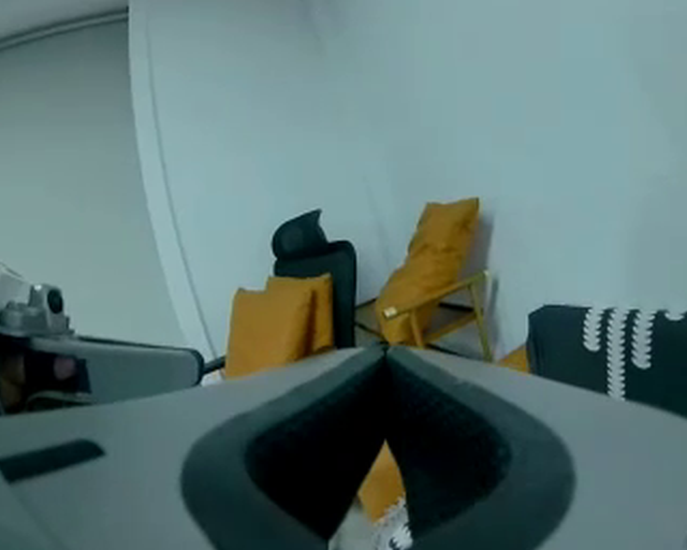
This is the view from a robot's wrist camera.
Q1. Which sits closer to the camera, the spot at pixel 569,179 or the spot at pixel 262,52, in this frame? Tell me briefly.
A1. The spot at pixel 569,179.

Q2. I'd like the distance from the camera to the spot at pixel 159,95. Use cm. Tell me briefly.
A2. Roughly 125 centimetres.

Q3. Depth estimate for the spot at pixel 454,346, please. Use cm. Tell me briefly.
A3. About 126 centimetres from the camera.

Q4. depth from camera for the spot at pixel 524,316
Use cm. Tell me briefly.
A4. Close to 94 centimetres.

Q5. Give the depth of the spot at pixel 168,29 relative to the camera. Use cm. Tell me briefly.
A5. 123 centimetres from the camera.

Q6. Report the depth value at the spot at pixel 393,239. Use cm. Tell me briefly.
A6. Close to 151 centimetres.

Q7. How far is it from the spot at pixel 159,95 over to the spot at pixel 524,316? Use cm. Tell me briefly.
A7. Roughly 172 centimetres in a straight line.

